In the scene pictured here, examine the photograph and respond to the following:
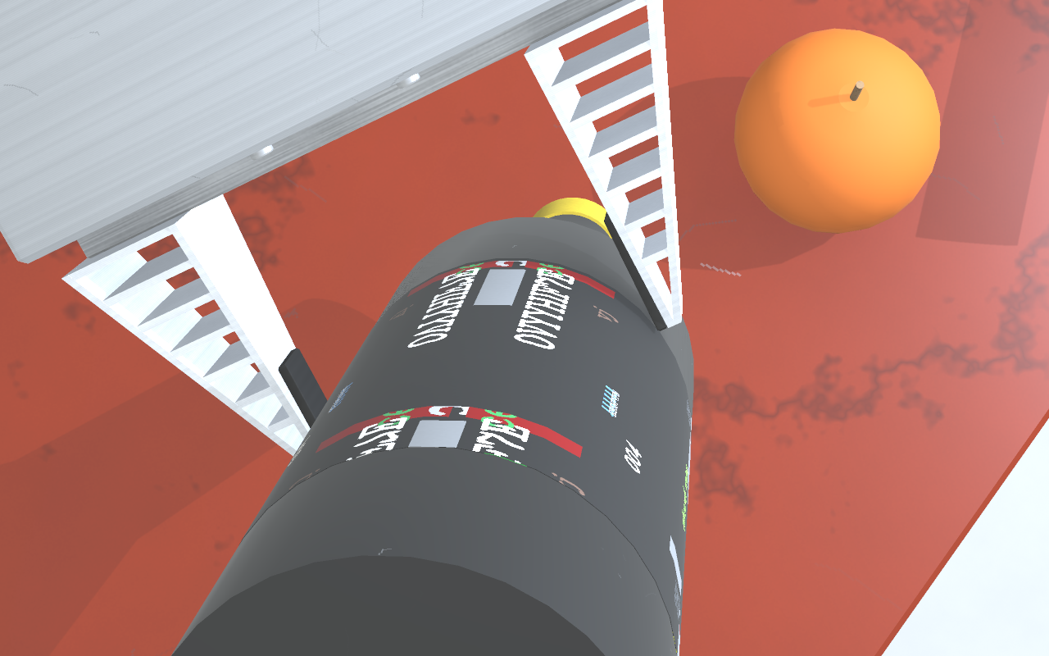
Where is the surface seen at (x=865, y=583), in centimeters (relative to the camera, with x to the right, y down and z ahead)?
(10.8, 8.1, 57.6)

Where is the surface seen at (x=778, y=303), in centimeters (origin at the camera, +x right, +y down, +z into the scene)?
(8.4, -0.8, 59.9)

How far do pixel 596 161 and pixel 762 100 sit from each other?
211 millimetres

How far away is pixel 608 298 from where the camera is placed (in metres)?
0.377

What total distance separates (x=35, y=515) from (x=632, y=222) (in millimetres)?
286

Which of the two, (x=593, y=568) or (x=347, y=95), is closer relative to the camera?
(x=593, y=568)

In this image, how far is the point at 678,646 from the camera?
0.292 m

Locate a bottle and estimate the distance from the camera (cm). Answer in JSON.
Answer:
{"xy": [483, 469], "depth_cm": 27.5}

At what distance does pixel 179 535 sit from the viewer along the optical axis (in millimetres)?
578

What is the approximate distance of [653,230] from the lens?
0.604 metres

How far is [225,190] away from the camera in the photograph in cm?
38.3

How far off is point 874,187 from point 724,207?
0.064 m

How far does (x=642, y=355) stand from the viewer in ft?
1.188

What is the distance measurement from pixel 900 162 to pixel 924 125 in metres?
0.015

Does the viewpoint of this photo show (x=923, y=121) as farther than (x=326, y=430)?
Yes

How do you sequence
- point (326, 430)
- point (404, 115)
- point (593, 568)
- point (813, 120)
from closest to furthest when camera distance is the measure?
1. point (593, 568)
2. point (326, 430)
3. point (813, 120)
4. point (404, 115)

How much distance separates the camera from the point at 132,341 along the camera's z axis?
0.594 metres

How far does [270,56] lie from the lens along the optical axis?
0.357 metres
